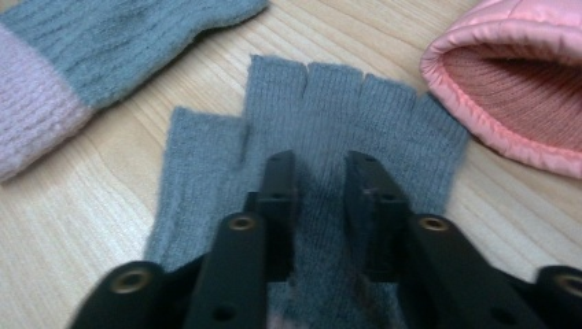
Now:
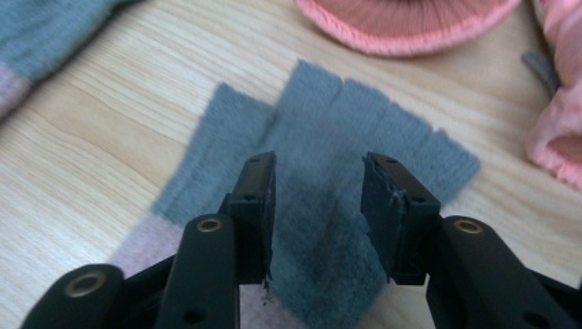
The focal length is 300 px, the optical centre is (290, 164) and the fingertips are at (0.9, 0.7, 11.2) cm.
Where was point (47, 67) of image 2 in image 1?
[113, 96]
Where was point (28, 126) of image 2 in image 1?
[80, 158]
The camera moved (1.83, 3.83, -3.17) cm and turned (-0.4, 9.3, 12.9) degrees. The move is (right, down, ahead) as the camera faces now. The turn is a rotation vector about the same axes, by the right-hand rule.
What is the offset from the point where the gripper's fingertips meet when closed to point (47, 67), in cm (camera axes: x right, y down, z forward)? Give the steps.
Same point in image 1: (113, 96)
Lens distortion: small
With the camera's turn undone = (113, 96) rotated by (0.4, -9.3, -12.9) degrees = (27, 138)
Disparity in y = 138 − 67 = 71 px
Pixels from centre = 138 − 164 = -26 px
Depth = (focal length × move down − pixels from centre × move ahead) / disparity = (300 × 3.83 − (-26) × (-3.17)) / 71 = (1149 − 82.42) / 71 = 1066.58 / 71 = 15.0 cm
Right of the camera ≈ -12.3 cm
Down from the camera ≈ -4.9 cm
Offset = (right, down, depth) − fingertips = (-12.3, -4.9, 15.0) − (0.9, 0.7, 11.2) = (-13.2, -5.6, 3.8) cm
Between the fingers? no
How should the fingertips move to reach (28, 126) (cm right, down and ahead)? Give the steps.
Same point in image 1: (80, 158)
Lens distortion: small
With the camera's turn undone = (80, 158) rotated by (0.4, -9.3, -12.9) degrees = (2, 215)
Disparity in y = 215 − 126 = 89 px
Pixels from centre = 215 − 164 = 51 px
Depth = (focal length × move down − pixels from centre × move ahead) / disparity = (300 × 3.83 − 51 × (-3.17)) / 89 = (1149 − (-161.67)) / 89 = 1310.67 / 89 = 14.7 cm
Right of the camera ≈ -13.0 cm
Down from the camera ≈ -1.9 cm
Offset = (right, down, depth) − fingertips = (-13.0, -1.9, 14.7) − (0.9, 0.7, 11.2) = (-13.9, -2.6, 3.5) cm
Between the fingers? no
